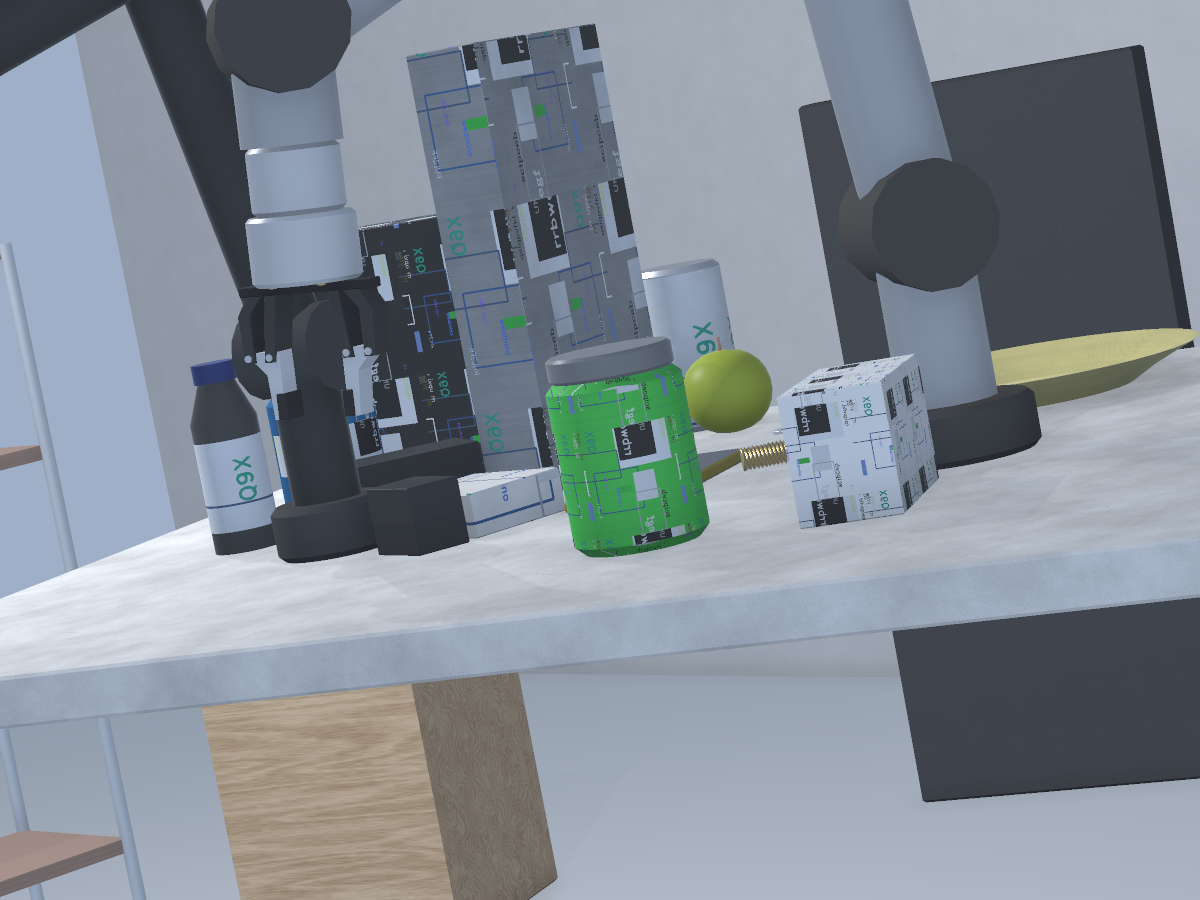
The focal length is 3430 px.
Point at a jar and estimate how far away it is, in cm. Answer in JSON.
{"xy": [625, 448], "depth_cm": 195.1}
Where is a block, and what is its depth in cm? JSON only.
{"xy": [418, 515], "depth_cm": 213.0}
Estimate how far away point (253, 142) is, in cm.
201.3
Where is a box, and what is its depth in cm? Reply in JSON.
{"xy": [858, 441], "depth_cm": 192.1}
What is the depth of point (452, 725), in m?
4.673
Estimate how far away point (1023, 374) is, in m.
2.442
